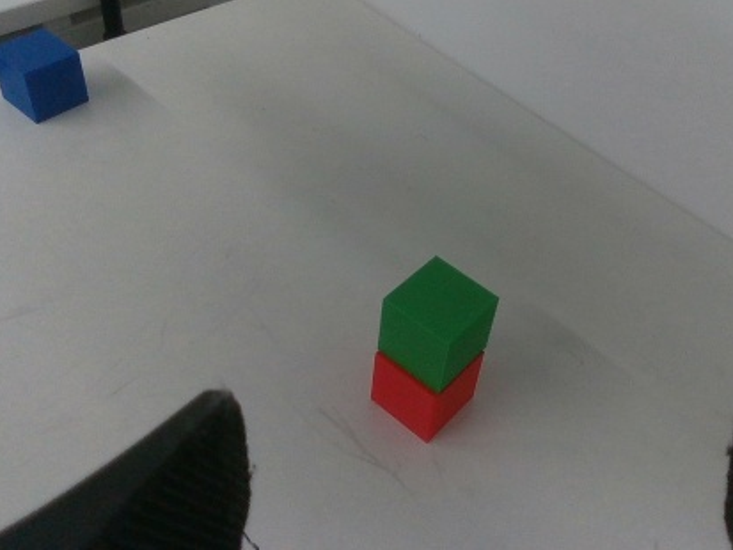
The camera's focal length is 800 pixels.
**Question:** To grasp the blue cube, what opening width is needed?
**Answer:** 7.7 centimetres

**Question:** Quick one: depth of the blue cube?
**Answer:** 67.7 centimetres

